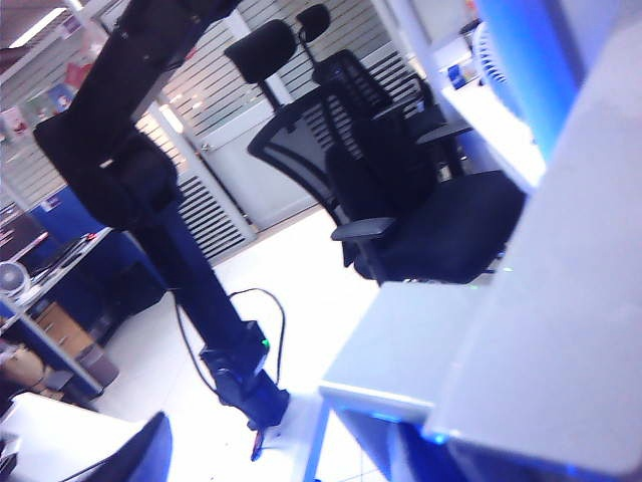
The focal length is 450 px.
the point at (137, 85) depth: 376mm
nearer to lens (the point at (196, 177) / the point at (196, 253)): the point at (196, 253)
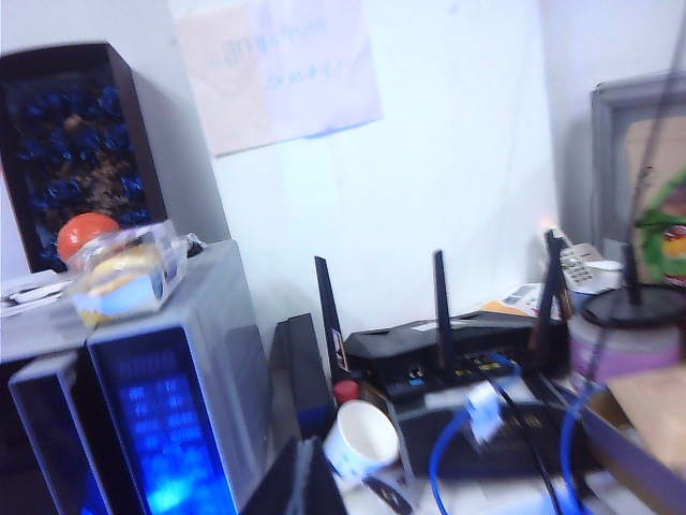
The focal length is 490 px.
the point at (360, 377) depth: 652mm
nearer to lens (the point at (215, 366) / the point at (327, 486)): the point at (327, 486)
